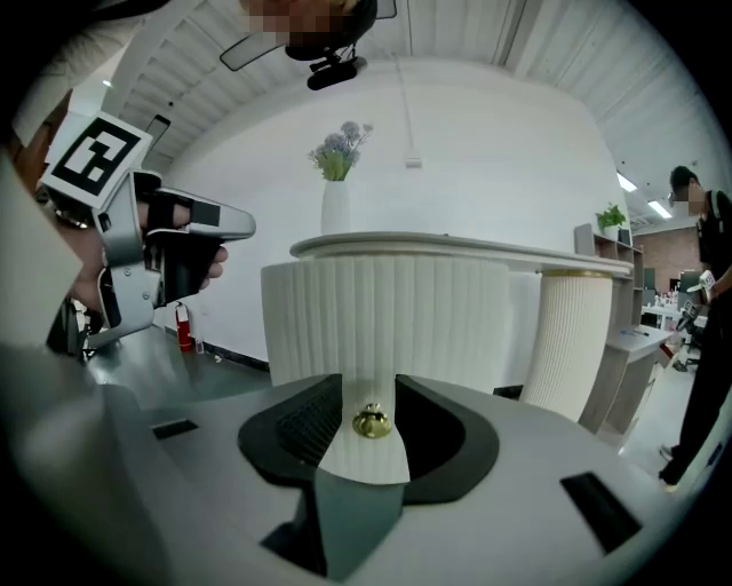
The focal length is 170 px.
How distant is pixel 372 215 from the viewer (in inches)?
33.91

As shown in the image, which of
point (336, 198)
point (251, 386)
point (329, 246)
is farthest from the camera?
point (251, 386)

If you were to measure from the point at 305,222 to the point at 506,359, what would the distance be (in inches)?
53.78

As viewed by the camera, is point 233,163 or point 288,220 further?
point 233,163

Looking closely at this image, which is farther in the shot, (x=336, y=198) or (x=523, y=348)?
(x=523, y=348)

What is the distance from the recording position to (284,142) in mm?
957

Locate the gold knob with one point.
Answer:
(368, 422)

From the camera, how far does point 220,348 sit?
1.15 meters

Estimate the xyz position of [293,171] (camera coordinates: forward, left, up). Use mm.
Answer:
(946, 467, 773)

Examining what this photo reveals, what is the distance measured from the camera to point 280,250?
981mm

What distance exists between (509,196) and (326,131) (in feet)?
3.88

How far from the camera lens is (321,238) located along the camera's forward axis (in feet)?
0.98

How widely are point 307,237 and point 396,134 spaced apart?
0.81m

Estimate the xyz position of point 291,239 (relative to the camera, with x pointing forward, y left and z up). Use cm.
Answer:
(96.3, 44.2, 30.0)

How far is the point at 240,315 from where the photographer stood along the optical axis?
107.5 cm

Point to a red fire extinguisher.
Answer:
[184,329]

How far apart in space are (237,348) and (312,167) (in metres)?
1.38

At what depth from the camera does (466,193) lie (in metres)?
0.76

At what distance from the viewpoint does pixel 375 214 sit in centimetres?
85.8
